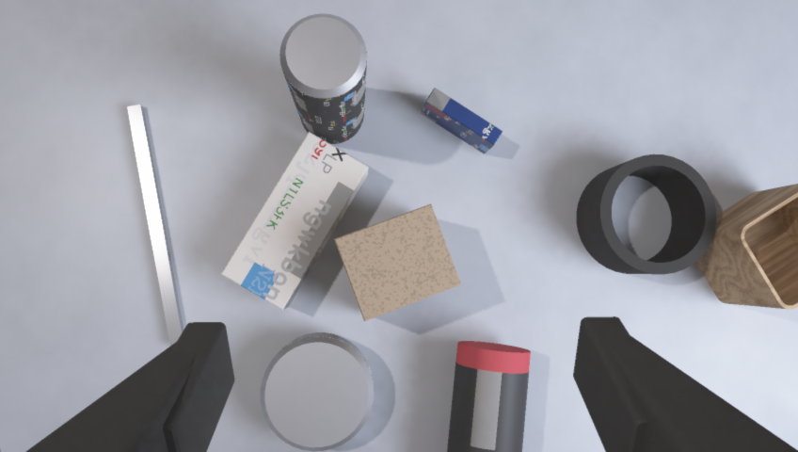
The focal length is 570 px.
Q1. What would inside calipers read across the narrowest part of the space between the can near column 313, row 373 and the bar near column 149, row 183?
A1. Approx. 2.7 inches

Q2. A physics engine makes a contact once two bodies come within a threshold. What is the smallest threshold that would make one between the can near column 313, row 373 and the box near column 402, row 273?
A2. Approx. 1.0 inches

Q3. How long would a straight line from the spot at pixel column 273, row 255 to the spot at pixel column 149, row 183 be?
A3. Approx. 4.8 inches

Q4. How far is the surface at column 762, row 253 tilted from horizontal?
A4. Approx. 0°

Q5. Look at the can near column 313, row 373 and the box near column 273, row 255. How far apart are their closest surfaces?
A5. Approx. 1.0 inches

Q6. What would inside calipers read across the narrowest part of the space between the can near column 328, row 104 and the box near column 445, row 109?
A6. Approx. 1.9 inches

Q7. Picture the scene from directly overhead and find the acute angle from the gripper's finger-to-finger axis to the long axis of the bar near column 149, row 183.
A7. Approx. 79°

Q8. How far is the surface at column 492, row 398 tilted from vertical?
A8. Approx. 80°

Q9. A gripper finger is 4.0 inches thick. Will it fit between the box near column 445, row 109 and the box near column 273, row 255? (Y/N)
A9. N

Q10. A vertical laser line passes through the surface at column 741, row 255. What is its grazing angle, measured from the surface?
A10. Approx. 0°

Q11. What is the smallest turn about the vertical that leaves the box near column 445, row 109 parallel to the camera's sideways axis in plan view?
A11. Approx. 32°

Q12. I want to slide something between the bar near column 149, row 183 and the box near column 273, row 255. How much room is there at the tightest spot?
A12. Approx. 1.8 inches

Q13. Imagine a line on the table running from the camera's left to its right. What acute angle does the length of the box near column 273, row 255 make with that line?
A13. Approx. 60°

